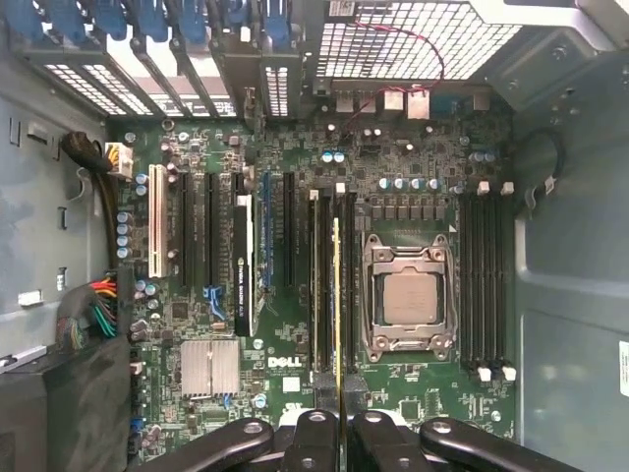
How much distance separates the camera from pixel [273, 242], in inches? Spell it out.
Twelve inches

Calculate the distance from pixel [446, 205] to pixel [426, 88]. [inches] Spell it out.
Four inches

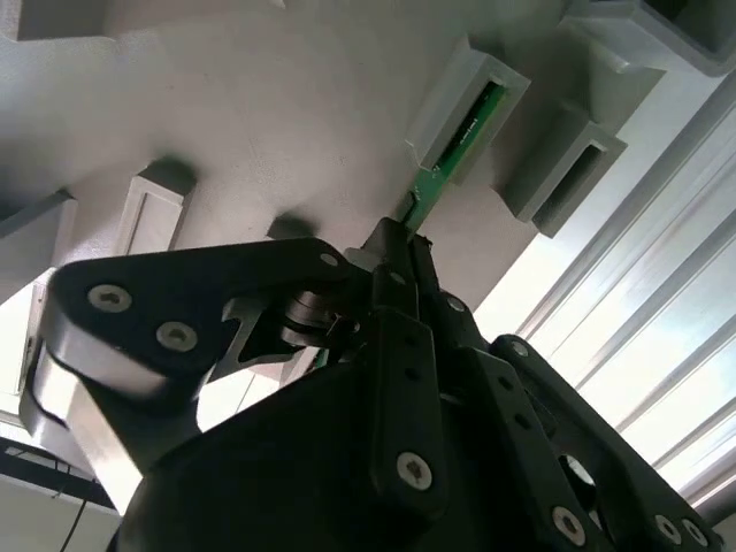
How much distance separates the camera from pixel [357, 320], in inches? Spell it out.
Five inches

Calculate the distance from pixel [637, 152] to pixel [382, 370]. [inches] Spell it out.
Five inches

